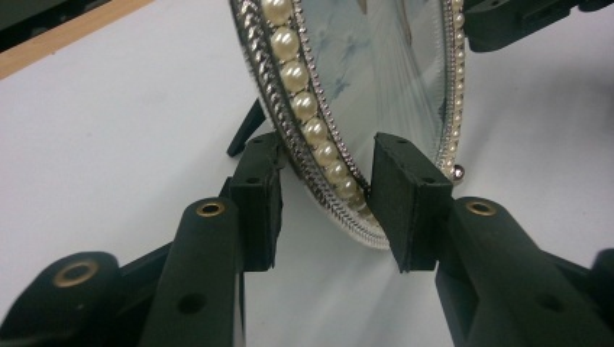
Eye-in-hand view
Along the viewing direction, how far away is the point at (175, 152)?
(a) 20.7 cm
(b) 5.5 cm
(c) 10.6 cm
a

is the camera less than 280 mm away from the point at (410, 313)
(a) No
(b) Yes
b

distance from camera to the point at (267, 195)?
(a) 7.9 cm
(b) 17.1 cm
a

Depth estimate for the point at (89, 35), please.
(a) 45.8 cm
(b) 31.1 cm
b

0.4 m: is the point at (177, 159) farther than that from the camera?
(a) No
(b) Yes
a

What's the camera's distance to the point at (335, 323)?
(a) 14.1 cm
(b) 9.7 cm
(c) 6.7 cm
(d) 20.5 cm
a

